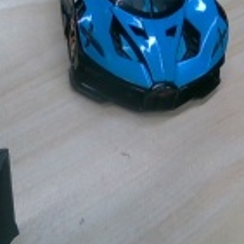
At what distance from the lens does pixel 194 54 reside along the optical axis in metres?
0.156

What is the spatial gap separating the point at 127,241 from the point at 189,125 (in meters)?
0.059

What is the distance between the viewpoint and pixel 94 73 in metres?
0.146

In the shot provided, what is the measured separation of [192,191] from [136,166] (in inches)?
0.93

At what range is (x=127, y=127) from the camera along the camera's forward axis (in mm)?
153

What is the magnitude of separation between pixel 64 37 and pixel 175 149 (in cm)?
7.2

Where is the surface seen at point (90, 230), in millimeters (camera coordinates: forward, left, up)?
(125, 11, -37)

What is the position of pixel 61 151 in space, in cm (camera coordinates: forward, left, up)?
(14.0, 2.3, -1.1)

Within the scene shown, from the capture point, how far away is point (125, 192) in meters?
0.136

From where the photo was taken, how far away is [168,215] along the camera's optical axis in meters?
0.135

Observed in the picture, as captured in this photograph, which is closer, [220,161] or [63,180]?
[63,180]

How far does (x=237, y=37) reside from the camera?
20.0 centimetres

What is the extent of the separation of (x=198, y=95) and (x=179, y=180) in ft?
0.133

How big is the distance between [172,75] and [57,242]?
7.6 centimetres

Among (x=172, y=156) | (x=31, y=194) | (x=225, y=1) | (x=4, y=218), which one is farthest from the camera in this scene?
(x=225, y=1)

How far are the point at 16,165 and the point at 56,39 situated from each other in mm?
66

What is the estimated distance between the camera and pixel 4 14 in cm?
17.2

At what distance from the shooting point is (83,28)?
0.480 feet

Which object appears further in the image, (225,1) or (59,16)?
(225,1)

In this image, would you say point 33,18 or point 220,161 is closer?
point 220,161

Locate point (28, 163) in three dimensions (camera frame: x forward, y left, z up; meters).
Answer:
(0.134, 0.034, -0.015)

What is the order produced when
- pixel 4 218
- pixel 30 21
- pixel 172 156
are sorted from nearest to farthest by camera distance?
1. pixel 4 218
2. pixel 172 156
3. pixel 30 21

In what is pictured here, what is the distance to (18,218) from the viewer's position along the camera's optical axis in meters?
0.122
